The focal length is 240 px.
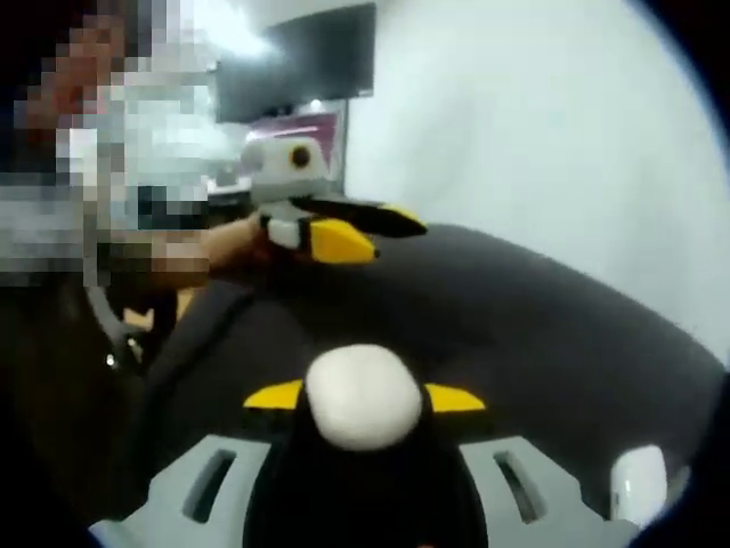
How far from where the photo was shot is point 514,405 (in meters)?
0.106

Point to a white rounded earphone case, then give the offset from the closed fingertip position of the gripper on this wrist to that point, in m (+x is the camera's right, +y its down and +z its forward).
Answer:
(361, 388), offset (-0.013, -0.012, -0.042)

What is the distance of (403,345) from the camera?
0.546ft

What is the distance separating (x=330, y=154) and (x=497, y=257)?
0.543 meters

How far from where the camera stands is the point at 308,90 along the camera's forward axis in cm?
56.5

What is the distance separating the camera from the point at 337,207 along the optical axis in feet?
0.759

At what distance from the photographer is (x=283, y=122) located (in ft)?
2.215

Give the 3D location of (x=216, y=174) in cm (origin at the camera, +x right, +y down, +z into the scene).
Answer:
(-147.7, -100.1, 189.4)

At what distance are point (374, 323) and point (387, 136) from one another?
133.0cm

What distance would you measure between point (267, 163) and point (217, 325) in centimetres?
15.3

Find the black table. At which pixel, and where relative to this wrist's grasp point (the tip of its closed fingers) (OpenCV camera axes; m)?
[548,343], offset (0.148, 0.004, 0.034)

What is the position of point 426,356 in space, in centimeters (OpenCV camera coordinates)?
(4.1, 5.5, 15.5)

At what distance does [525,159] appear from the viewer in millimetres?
496

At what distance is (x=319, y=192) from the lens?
249 mm

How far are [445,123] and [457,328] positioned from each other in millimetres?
889

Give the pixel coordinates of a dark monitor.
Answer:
(302, 63)

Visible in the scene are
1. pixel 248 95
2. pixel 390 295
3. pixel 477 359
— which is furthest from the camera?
pixel 248 95

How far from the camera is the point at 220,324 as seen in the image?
0.171 meters

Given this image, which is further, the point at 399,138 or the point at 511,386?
the point at 399,138

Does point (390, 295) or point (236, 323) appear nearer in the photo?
point (236, 323)
